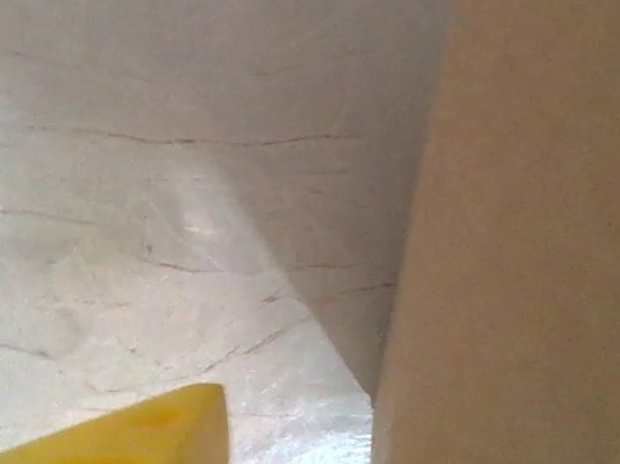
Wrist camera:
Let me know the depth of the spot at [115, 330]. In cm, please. about 11.3 cm
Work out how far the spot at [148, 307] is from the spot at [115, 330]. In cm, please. about 0.7 cm
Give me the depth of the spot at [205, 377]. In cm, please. about 12.5 cm
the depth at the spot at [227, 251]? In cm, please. about 11.0 cm
